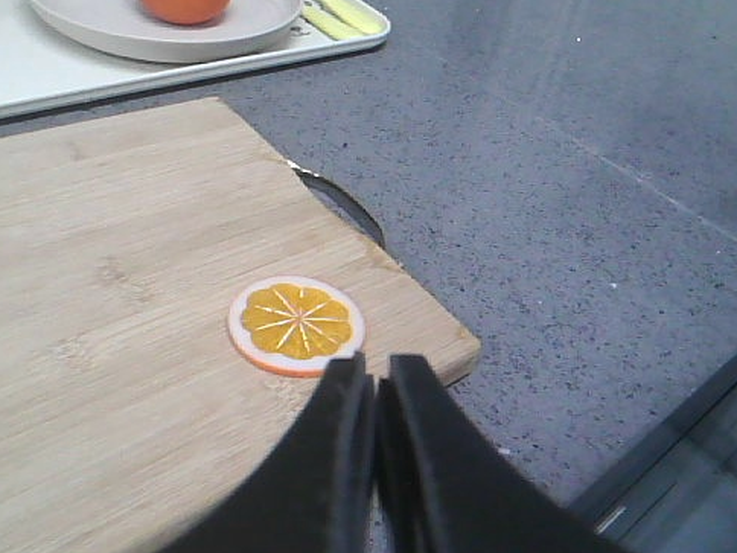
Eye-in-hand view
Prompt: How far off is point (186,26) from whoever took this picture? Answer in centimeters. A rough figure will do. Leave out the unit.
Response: 55

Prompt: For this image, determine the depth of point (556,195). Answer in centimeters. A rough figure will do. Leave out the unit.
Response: 46

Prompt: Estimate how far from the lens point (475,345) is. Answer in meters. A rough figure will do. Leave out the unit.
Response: 0.33

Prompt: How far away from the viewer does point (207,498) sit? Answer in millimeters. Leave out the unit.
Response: 258

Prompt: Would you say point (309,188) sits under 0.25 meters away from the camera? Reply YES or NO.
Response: NO

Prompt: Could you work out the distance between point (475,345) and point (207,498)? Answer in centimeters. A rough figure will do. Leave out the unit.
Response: 13

